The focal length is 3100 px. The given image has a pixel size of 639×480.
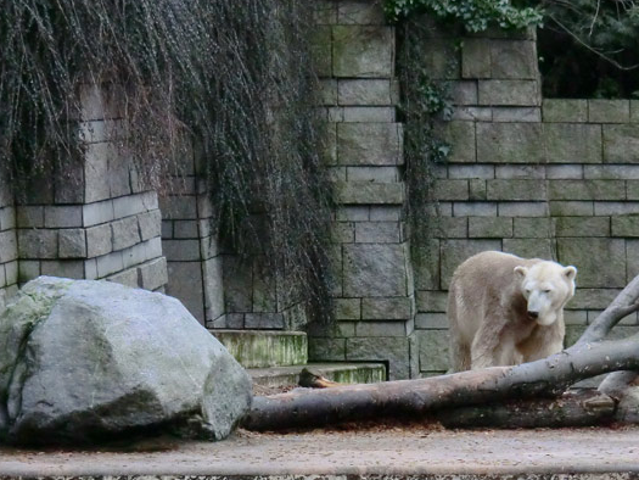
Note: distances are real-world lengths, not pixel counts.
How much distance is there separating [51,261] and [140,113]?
4.20 ft

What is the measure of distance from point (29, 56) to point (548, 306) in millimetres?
3280

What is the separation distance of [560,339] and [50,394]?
6628mm

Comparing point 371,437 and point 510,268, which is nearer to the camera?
point 371,437

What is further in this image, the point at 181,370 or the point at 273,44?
the point at 273,44

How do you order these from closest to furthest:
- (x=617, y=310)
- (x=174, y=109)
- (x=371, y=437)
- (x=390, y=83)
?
(x=371, y=437) < (x=617, y=310) < (x=174, y=109) < (x=390, y=83)

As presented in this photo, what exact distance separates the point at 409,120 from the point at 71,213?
1027 centimetres

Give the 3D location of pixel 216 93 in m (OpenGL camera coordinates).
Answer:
(-0.75, 1.06, -22.40)

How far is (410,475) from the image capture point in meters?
11.2

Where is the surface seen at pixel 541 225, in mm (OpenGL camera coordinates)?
(2063, 131, -28848)

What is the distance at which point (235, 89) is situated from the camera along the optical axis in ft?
74.4

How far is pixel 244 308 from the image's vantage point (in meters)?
25.2

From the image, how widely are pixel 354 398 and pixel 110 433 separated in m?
2.06

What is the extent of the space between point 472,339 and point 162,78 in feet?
8.56

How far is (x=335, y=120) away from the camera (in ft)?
90.0

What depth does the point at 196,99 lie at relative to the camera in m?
21.8

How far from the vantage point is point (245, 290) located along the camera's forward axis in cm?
2515

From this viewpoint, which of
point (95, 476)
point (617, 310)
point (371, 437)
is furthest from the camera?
point (617, 310)

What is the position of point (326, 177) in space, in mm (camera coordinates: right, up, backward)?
(64, 548, -27144)

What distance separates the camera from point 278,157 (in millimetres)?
24355

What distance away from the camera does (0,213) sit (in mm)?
18123

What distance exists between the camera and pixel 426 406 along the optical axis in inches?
558
